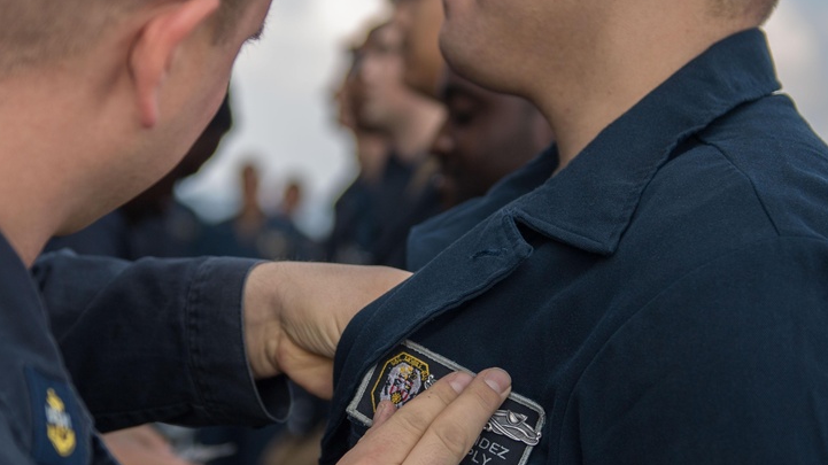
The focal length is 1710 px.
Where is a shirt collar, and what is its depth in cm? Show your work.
Location: (643, 146)
Edges: (542, 233), (765, 40)
Size in the image = sqrt((765 - 542)^2 + (233 - 40)^2) = 295 px
Real size: about 17.0 cm
Depth = focal length * real size / size in the image = 1710 * 17.0 / 295 = 98.5 cm
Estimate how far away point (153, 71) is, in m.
0.829
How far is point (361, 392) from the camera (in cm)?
99.7
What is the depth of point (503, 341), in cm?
95.8
